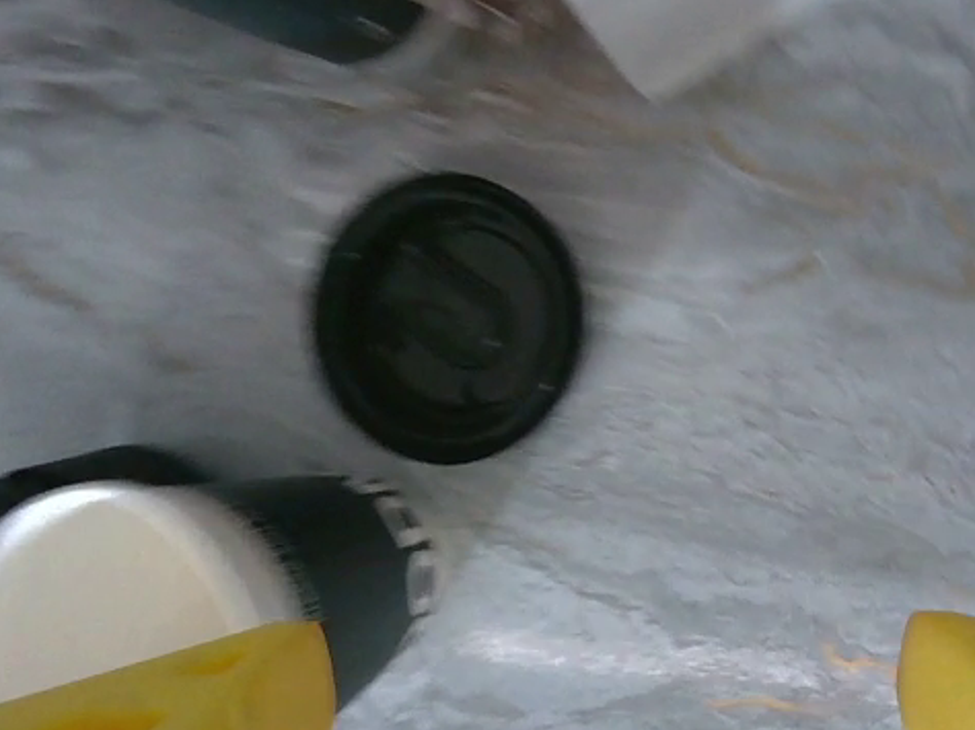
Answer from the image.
Prompt: If a laser pointer's dot moved from the unlidded coffee cup located at 99,578 to the lid located at 451,290 on a screen displaying this picture, would it travel right or left?
Response: Right

Prompt: Assuming they are the same real size, which would fill more of this camera's frame, the unlidded coffee cup located at 99,578 or the lid located at 451,290?
Response: The unlidded coffee cup

Prompt: Suppose the lid located at 451,290 and the unlidded coffee cup located at 99,578 were shifted, keeping their distances from the camera, so it looked straight through both. Which would be at the back, the lid located at 451,290 or the unlidded coffee cup located at 99,578?
Response: The lid

Prompt: If a detector's box for the unlidded coffee cup located at 99,578 landed squarely on the lid located at 451,290, is the box displaced to the right or left of where it belongs?
Response: Right

